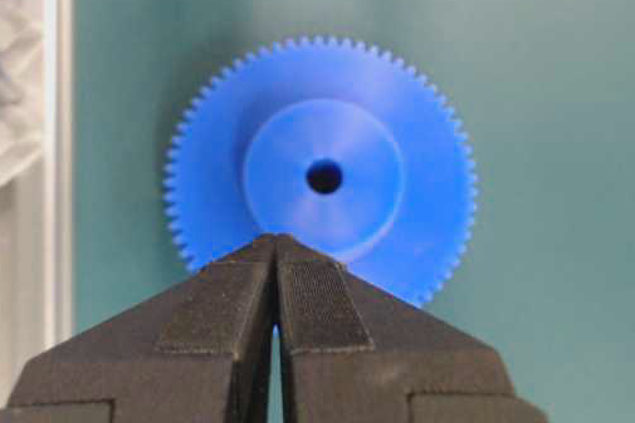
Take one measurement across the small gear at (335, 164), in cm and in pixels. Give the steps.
Actual span ≈ 10.2 cm
Edges: (172, 140), (474, 186)
Apparent span = √((474 - 172)² + (186 - 140)²) = 305 px
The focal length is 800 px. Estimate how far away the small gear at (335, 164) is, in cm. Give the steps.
Distance = focal length · actual span / apparent span = 800 · 10.2 / 305 = 26.8 cm
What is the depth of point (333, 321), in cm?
10.9
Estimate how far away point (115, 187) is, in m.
0.278
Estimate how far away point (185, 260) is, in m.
0.266
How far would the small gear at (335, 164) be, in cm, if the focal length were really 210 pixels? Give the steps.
Distance = focal length · actual span / apparent span = 210 · 10.2 / 305 = 7.0 cm
